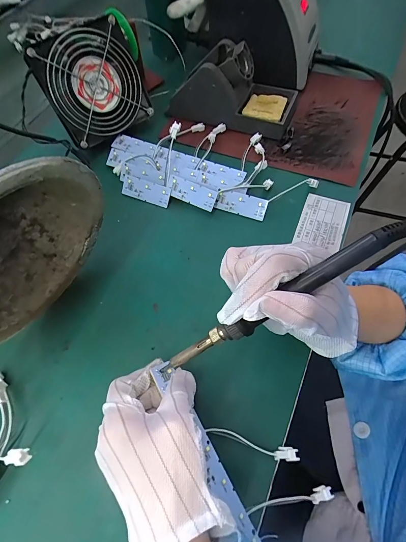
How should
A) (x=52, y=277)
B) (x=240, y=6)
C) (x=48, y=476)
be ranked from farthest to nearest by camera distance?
(x=240, y=6) → (x=52, y=277) → (x=48, y=476)

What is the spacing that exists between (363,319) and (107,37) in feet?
1.428

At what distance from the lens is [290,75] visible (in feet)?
1.519

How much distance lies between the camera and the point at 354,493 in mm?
354

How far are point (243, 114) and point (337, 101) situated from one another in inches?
6.16

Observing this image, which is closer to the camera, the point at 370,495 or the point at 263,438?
the point at 263,438

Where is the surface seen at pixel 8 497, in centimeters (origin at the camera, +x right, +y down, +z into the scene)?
(-15.6, 18.1, 23.6)

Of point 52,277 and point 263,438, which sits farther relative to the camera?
point 52,277

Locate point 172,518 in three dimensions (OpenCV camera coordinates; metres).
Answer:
(-0.017, 0.137, 0.163)

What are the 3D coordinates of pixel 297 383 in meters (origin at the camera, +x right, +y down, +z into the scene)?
(0.084, 0.100, 0.261)

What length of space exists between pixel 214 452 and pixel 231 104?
16.04 inches

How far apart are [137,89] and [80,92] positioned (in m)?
0.075

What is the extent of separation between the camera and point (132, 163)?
15.12 inches

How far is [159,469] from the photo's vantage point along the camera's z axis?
0.578ft

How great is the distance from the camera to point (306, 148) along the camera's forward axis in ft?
1.326

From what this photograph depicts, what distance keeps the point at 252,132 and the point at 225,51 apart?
0.112m

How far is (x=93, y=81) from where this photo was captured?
375mm

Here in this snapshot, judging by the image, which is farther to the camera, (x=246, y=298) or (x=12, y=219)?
(x=12, y=219)

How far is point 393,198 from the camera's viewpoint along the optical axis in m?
1.332

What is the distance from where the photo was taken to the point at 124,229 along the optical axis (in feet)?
1.176

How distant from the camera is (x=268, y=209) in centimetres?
35.1

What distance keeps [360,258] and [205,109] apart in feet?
1.080

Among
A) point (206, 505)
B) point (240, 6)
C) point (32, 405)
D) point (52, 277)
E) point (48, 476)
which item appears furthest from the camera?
point (240, 6)
